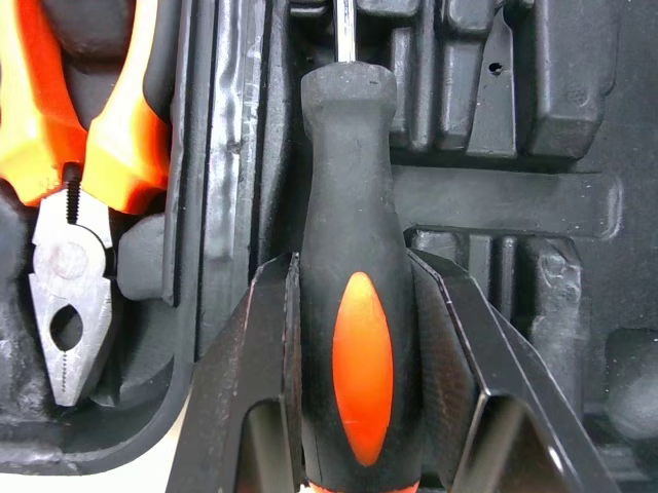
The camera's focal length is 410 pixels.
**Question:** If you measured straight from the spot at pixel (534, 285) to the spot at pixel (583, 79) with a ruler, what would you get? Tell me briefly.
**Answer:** Estimated: 0.05 metres.

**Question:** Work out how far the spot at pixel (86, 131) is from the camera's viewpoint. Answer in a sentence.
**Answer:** I'd say 0.12 metres.

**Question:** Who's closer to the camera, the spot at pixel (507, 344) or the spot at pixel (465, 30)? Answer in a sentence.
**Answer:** It looks like the spot at pixel (507, 344) is nearer.

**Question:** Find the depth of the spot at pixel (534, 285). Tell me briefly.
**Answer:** Somewhere near 0.10 metres.

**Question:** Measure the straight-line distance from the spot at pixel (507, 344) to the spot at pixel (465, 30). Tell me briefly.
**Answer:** Just about 0.08 metres.

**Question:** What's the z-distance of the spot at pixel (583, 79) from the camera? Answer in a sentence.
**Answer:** That's 0.10 metres.

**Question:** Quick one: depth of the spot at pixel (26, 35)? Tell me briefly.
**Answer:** Looks like 0.11 metres.

